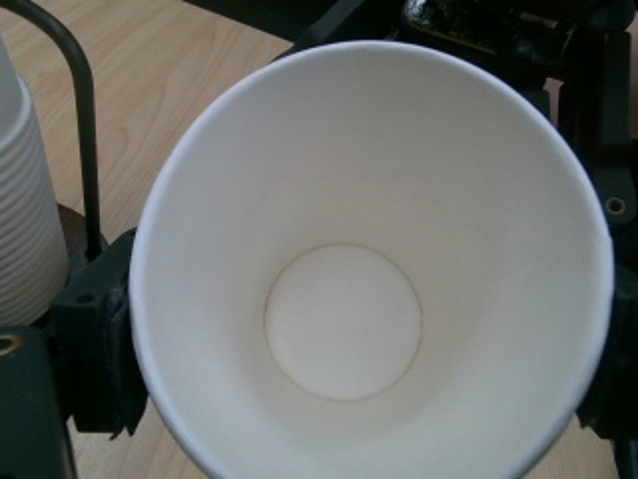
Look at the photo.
- farther one between the cup @ (371, 260) and the spot at pixel (56, 404): cup @ (371, 260)
- farther one between the spot at pixel (176, 52) and the spot at pixel (56, 134): spot at pixel (176, 52)
- farther one between the spot at pixel (4, 90) and the spot at pixel (365, 392): spot at pixel (4, 90)
- farther one between the spot at pixel (507, 68) and the spot at pixel (469, 350): spot at pixel (507, 68)
- range the cup @ (371, 260) to the spot at pixel (56, 404) (centimeters): 7.7
- the spot at pixel (469, 350) distance from the spot at pixel (176, 52) (centimeters): 38.3
